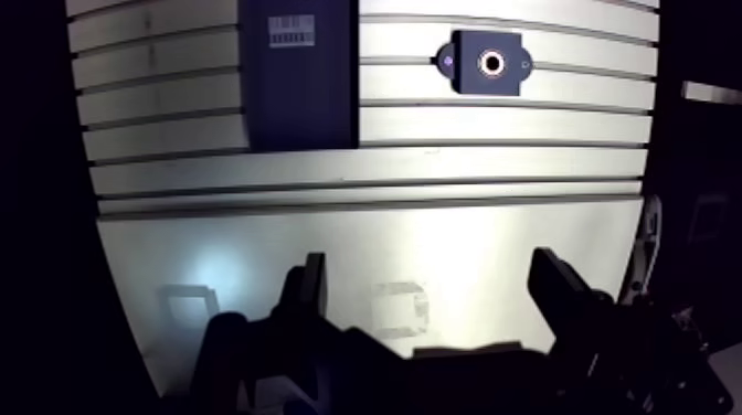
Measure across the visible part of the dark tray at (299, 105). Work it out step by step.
Real span ≈ 13.0 cm
Edge pixels: (241, 76), (358, 76)
Span in pixels = 358 - 241 = 117 px
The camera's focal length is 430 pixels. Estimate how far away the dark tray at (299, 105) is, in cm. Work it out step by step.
Depth = focal length · real span / span in pixels = 430 · 13.0 / 117 = 47.8 cm
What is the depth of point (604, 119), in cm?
49.4
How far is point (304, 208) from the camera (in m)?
0.526
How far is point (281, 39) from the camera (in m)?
0.442
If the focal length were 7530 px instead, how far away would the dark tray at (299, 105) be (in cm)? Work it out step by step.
Depth = focal length · real span / span in pixels = 7530 · 13.0 / 117 = 836.7 cm
